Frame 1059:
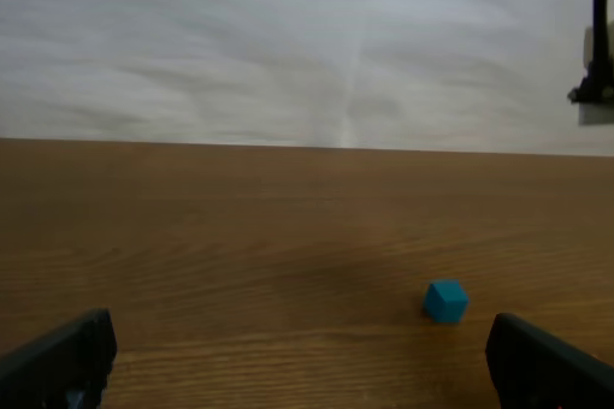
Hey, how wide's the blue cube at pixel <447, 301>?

3.9 centimeters

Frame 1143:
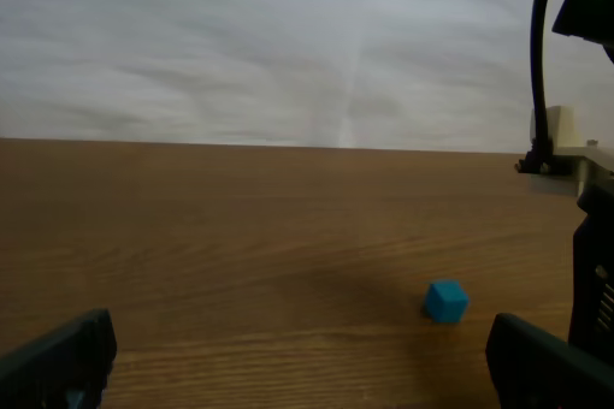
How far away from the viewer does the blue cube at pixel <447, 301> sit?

34.1 centimeters

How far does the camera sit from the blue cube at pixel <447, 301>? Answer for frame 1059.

34.1 centimeters

